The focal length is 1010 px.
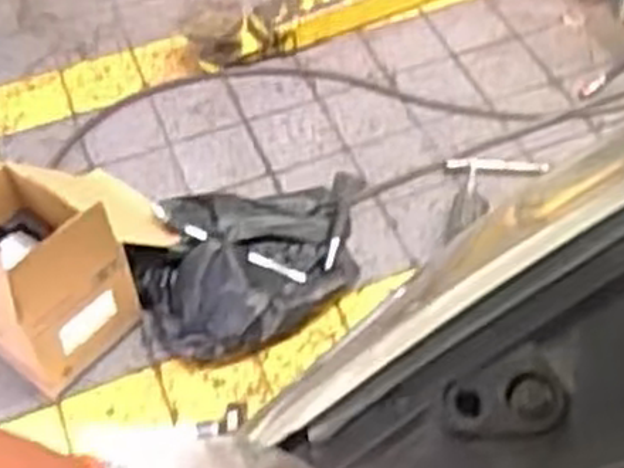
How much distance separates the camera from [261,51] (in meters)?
2.075

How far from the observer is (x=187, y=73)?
2.105 meters

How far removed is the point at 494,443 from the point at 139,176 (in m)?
1.446

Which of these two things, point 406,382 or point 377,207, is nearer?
point 406,382

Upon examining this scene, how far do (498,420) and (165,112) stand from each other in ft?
4.956

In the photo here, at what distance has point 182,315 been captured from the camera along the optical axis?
5.492ft

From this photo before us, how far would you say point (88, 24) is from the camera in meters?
2.297

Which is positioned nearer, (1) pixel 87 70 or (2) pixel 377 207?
(2) pixel 377 207

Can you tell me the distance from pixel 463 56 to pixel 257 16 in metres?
0.435

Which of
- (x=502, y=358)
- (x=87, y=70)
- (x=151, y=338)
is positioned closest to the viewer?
(x=502, y=358)

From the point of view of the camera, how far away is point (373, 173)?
6.215ft

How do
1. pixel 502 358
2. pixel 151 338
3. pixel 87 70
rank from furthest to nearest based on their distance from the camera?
pixel 87 70 → pixel 151 338 → pixel 502 358

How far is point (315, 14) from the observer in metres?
2.088

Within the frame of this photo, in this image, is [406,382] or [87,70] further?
[87,70]

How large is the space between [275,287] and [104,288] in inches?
10.80

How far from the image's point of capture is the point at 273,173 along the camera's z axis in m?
1.909

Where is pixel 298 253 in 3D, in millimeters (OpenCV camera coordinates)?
(-22, 31, 1762)

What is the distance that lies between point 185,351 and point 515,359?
1.074 metres

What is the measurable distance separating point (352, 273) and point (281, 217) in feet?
0.514

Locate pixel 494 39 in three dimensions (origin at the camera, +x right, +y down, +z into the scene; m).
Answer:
(0.374, -0.399, 2.020)

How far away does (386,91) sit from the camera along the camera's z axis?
2.007m

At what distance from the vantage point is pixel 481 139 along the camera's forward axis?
6.268 ft

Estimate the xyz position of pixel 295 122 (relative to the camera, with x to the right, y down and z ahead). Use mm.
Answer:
(-32, -220, 1984)
